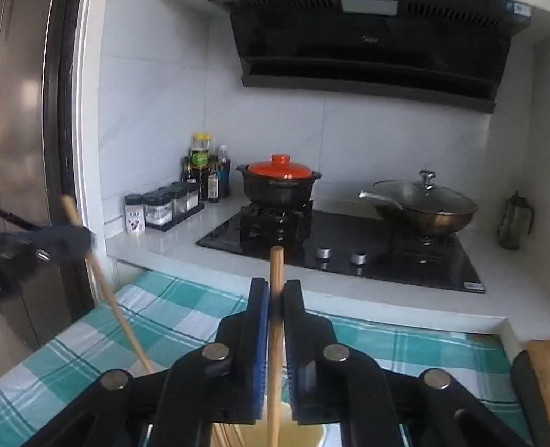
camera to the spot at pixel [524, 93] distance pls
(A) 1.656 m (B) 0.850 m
B
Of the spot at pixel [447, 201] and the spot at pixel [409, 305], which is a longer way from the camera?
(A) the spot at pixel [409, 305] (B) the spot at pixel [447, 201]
B
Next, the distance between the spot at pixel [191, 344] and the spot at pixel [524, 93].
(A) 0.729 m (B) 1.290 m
B
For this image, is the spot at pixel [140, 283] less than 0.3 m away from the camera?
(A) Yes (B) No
B
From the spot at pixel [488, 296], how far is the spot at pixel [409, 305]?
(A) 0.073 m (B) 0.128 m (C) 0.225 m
C
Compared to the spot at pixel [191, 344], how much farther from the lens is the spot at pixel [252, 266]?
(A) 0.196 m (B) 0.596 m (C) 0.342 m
A
